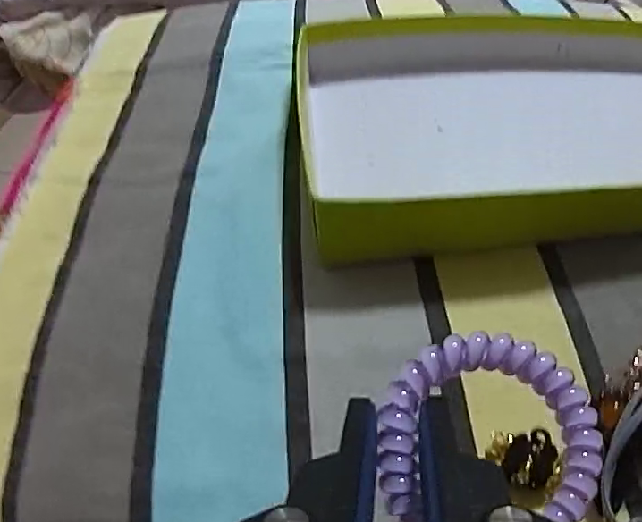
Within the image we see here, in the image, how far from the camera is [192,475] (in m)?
0.16

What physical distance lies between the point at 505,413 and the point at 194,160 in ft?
0.61

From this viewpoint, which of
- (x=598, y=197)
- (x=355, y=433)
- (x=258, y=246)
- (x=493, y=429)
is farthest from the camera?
(x=258, y=246)

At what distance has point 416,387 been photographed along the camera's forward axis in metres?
0.13

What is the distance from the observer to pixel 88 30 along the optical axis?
0.57 meters

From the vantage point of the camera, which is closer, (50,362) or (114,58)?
(50,362)

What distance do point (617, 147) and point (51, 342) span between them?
28.0cm

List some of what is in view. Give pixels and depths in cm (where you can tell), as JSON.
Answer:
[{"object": "purple spiral hair tie", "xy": [546, 374]}, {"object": "gold clip", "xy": [524, 458], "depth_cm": 14.6}, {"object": "empty green box", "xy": [546, 217], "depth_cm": 19.9}]

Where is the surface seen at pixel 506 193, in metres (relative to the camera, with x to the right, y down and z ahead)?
(0.066, -0.024, 0.187)

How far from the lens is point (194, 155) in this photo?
268mm

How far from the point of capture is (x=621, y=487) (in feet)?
0.47

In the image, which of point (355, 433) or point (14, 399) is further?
point (14, 399)

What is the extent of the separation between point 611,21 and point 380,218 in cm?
22.7

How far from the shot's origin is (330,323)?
0.20 m

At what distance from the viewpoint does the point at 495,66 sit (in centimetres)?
30.4

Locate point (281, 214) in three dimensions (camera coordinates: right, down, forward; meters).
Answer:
(-0.017, -0.020, 0.236)

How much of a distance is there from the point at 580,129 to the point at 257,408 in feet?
0.70

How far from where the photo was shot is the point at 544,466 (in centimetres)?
14.4
